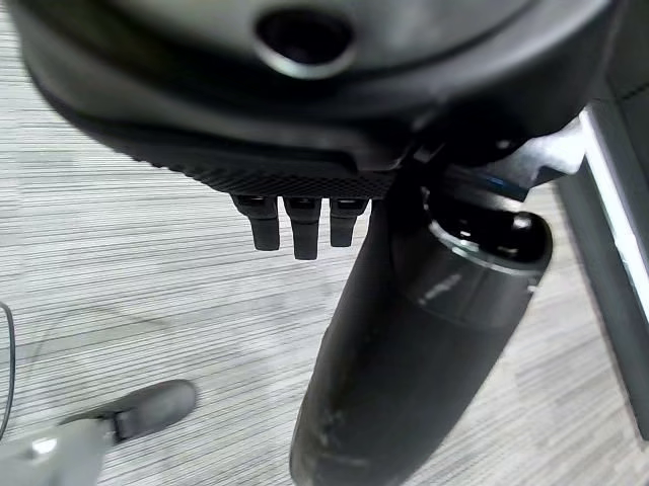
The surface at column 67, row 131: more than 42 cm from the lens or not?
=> Yes.
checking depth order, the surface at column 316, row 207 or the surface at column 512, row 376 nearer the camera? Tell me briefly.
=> The surface at column 316, row 207 is nearer the lens.
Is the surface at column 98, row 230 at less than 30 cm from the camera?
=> No.
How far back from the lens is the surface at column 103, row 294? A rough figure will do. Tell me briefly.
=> About 49 cm.
